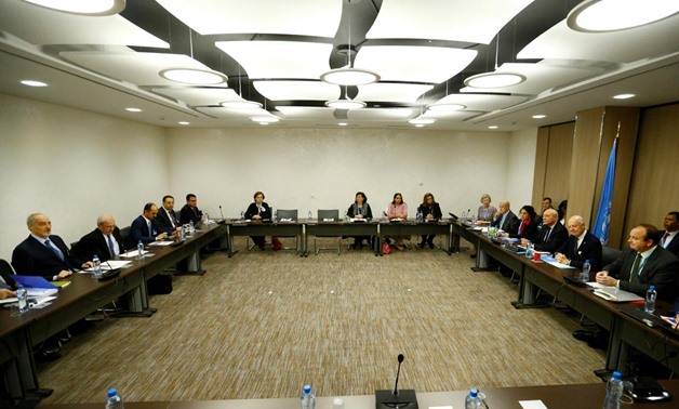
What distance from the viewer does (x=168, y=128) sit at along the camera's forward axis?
909 centimetres

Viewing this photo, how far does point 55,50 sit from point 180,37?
1.15 meters

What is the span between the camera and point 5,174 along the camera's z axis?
470 centimetres

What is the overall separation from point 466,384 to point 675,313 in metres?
1.73

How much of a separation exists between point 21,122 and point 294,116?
179 inches

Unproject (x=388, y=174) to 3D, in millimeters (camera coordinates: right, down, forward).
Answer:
(1487, -899, 9531)

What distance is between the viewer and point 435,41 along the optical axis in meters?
3.18

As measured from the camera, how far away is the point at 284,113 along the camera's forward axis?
662 centimetres

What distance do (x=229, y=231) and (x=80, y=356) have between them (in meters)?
3.76

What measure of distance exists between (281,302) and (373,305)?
1.35 m

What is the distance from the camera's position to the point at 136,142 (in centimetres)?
778

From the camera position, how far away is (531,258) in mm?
4340

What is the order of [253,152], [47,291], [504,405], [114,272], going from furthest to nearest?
[253,152]
[114,272]
[47,291]
[504,405]

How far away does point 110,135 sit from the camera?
271 inches

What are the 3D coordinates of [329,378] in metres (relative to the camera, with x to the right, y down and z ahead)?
(-0.10, 1.66, 3.01)

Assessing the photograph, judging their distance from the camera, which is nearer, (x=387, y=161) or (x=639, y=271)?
(x=639, y=271)

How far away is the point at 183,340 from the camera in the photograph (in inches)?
144

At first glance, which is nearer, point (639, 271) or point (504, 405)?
point (504, 405)

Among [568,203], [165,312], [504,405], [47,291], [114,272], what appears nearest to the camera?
[504,405]

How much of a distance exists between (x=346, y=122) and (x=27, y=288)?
258 inches

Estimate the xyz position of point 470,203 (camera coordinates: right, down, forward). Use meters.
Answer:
(4.07, -0.02, 9.76)

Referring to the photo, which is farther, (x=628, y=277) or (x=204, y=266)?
(x=204, y=266)

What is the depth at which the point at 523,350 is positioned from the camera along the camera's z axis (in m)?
3.45
